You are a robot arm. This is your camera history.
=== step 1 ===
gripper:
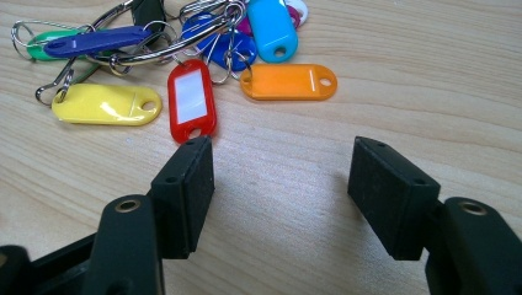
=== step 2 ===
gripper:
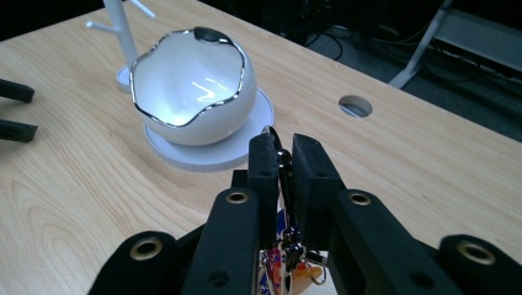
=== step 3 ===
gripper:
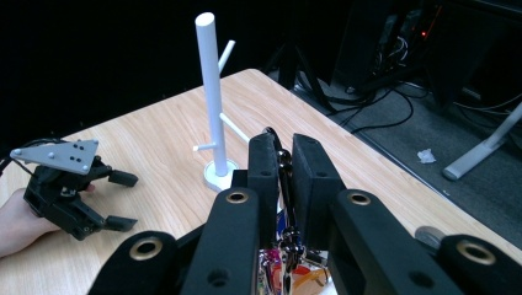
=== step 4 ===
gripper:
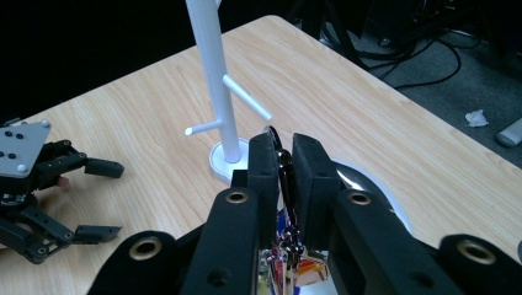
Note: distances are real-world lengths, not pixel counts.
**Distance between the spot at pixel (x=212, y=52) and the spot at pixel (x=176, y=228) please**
193 millimeters.

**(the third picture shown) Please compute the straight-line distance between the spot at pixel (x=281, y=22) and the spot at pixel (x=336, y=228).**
1542 millimeters.

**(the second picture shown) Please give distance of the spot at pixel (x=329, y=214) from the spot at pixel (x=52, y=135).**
385 millimeters.

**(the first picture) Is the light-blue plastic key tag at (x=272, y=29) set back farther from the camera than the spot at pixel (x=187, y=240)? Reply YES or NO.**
YES.

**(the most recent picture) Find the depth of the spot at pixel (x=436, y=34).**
1522 millimeters.

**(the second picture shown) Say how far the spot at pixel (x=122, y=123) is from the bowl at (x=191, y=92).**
105 millimeters.

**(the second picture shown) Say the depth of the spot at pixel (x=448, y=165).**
331 millimeters.

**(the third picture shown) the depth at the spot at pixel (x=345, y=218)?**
67 millimeters.

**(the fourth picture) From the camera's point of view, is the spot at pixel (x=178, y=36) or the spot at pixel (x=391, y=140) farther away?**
The spot at pixel (x=178, y=36).

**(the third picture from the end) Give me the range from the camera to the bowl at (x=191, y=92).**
336 millimeters.

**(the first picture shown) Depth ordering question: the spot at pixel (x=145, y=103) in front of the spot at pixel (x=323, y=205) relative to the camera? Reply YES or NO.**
NO.

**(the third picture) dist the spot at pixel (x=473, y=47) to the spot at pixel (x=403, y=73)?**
514 millimeters.

